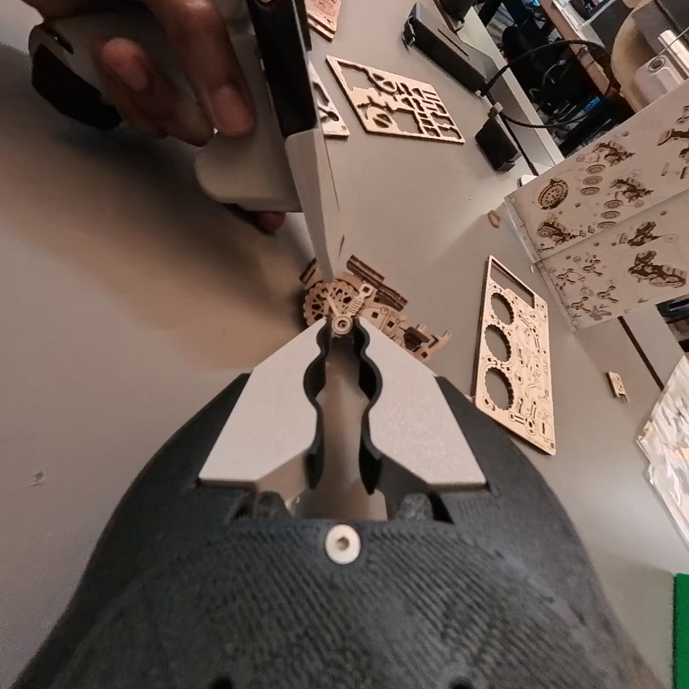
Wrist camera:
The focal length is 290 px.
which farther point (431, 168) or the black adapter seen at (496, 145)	black adapter seen at (496, 145)
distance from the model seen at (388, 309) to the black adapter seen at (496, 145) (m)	0.353
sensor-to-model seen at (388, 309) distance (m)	0.158
